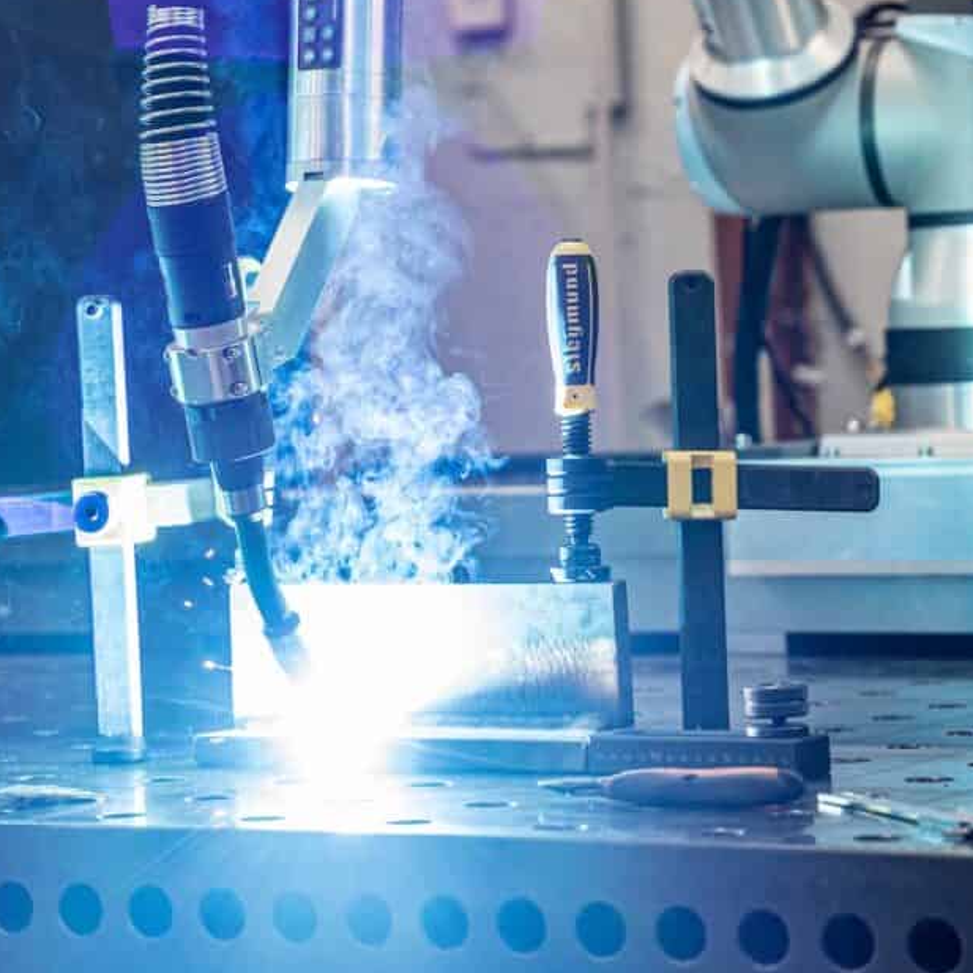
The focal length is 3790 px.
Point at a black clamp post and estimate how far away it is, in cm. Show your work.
Position in the image: (700, 536)
Opposite edges: (685, 272), (724, 762)
Span in the image = sqrt((724 - 685)^2 + (762 - 272)^2) = 492 px
Real span ≈ 33.0 cm
Distance from the camera = focal length * real span / span in the image = 3790 * 33.0 / 492 = 254.2 cm
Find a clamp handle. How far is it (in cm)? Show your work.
Position in the image: (573, 325)
Opposite edges: (571, 240), (576, 413)
Span in the image = sqrt((576 - 571)^2 + (413 - 240)^2) = 173 px
Real span ≈ 12.1 cm
Distance from the camera = focal length * real span / span in the image = 3790 * 12.1 / 173 = 265.1 cm
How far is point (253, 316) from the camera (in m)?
2.583
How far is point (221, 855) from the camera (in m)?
2.310
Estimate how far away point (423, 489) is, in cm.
303.0
